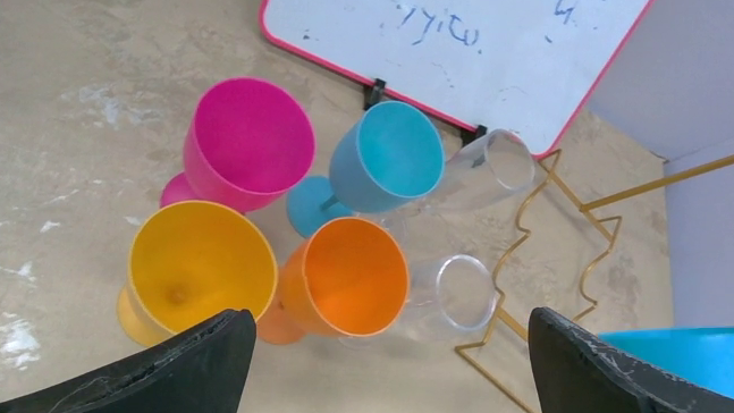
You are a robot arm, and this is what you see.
[request] Tell me the along-axis distance from the gripper's tips to the yellow cup at (201, 266). Use cm. Just the number.
[reply] 14.5
[request] Camera view: the yellow cup at (201, 266) left or right of the gripper?
[reply] left
